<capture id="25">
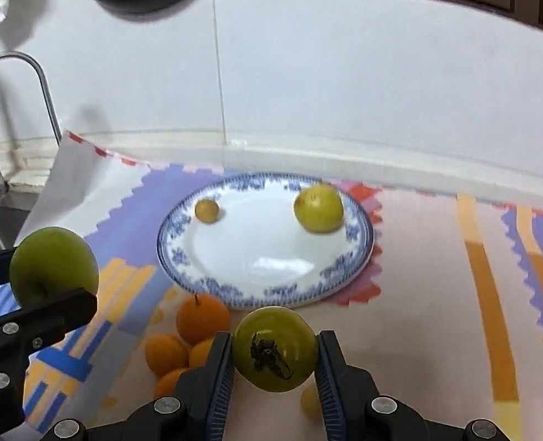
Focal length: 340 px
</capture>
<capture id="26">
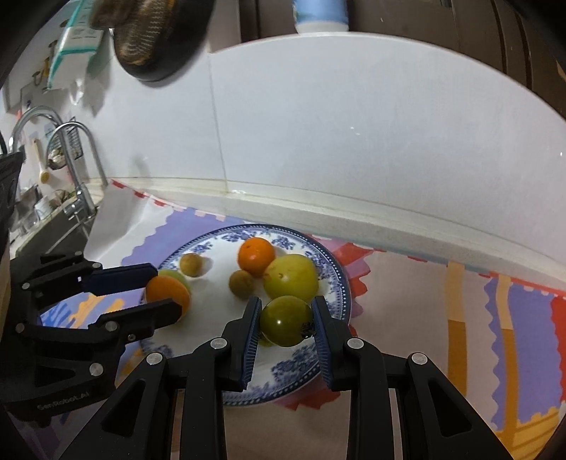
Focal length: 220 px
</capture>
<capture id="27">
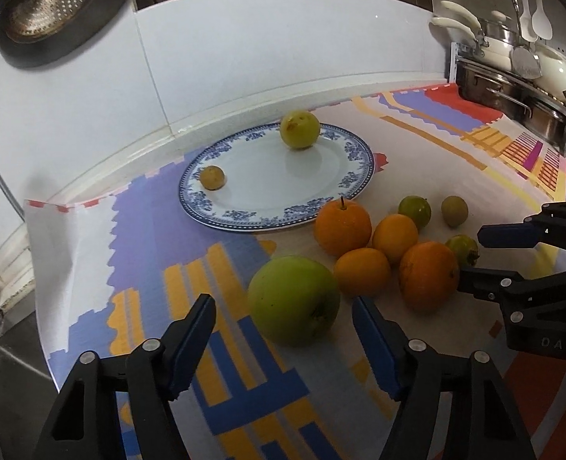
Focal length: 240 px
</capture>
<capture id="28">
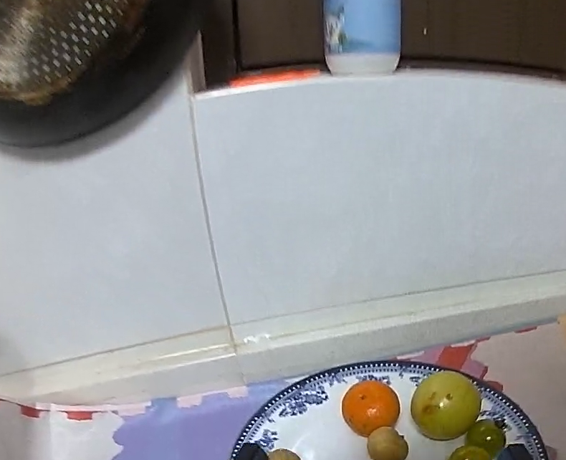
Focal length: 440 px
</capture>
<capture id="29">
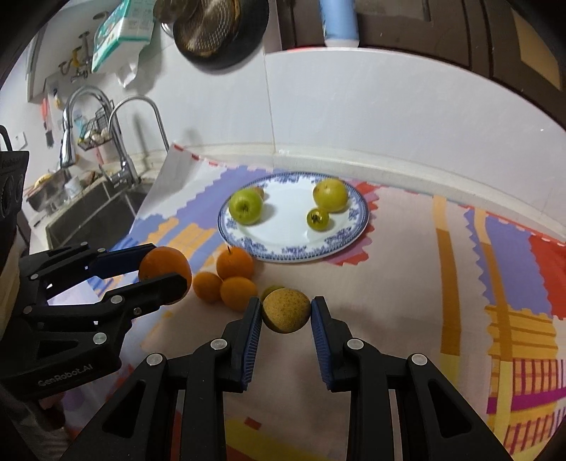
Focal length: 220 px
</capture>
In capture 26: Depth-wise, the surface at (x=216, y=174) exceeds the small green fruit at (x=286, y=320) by 18.4 cm.
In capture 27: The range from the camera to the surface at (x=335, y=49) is 32.7 cm.
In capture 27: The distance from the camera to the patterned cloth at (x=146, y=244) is 21.2 cm.
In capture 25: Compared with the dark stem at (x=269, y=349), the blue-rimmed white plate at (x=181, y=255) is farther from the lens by 22.0 cm.
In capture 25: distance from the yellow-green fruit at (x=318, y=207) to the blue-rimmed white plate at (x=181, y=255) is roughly 13.9 cm
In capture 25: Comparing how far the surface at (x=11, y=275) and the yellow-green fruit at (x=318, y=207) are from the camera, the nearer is the surface at (x=11, y=275).
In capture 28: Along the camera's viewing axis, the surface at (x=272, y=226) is 33.7 cm out.
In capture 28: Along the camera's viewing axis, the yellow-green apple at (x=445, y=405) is 25.3 cm out.
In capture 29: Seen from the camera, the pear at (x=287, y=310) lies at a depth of 10.9 cm.
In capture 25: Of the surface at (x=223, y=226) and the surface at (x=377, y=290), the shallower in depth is the surface at (x=377, y=290).
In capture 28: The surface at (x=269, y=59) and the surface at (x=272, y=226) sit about 14.8 cm from each other.
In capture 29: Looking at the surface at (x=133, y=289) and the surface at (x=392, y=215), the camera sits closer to the surface at (x=133, y=289).
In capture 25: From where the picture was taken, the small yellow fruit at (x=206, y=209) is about 36.4 cm away.
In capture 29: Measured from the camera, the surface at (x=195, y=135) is 46.2 cm away.
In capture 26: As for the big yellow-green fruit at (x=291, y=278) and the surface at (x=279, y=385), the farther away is the big yellow-green fruit at (x=291, y=278).
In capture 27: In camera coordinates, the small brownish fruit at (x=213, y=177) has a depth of 24.2 cm.
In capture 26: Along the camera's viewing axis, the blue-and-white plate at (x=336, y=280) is 20.8 cm out.
